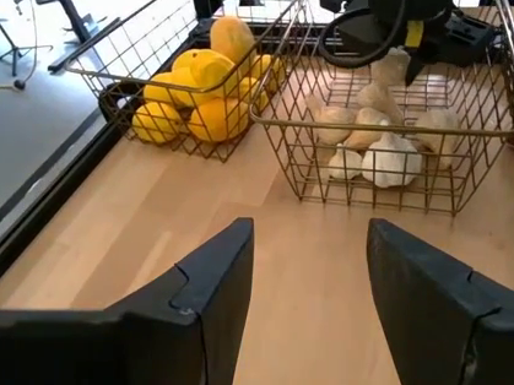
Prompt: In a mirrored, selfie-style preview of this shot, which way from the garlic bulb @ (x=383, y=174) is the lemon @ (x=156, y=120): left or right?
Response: right

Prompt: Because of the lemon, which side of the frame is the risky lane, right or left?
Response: left

